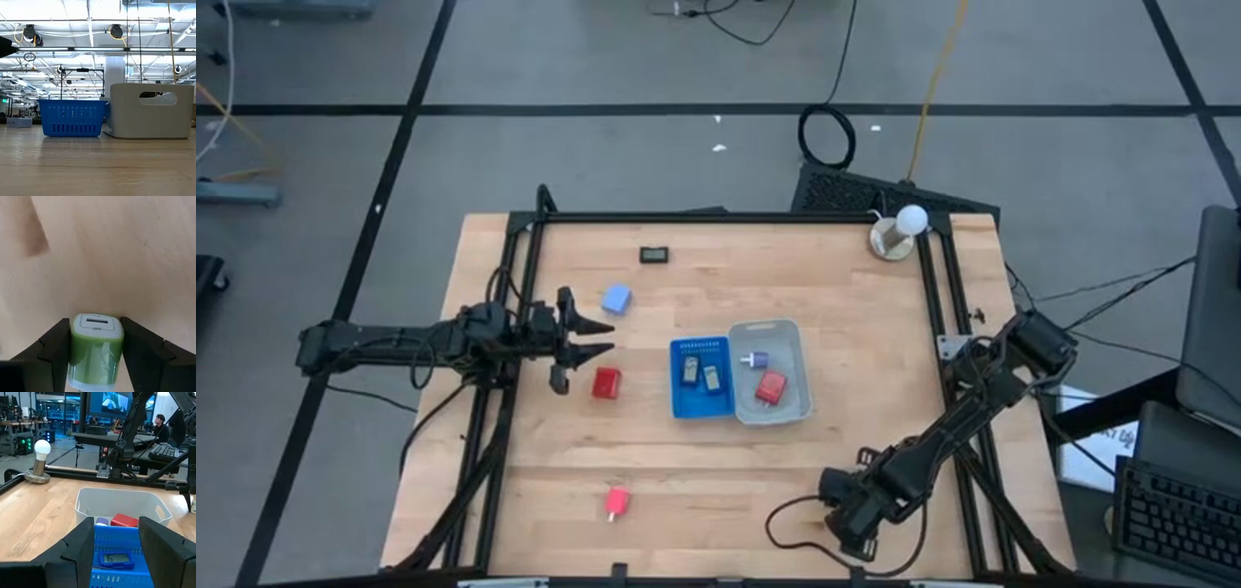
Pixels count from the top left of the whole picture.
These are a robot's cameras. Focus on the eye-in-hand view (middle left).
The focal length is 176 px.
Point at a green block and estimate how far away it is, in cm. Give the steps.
Location: (95, 350)
Opposite edges: (71, 351), (121, 355)
Span in pixels = √((121 − 71)² + (355 − 351)²) = 50 px
Real span ≈ 2.5 cm
Distance = focal length × real span / span in pixels = 176 × 2.5 / 50 = 8.8 cm
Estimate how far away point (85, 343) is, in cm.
8.3
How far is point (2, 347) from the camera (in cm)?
13.4
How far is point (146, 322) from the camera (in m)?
0.104
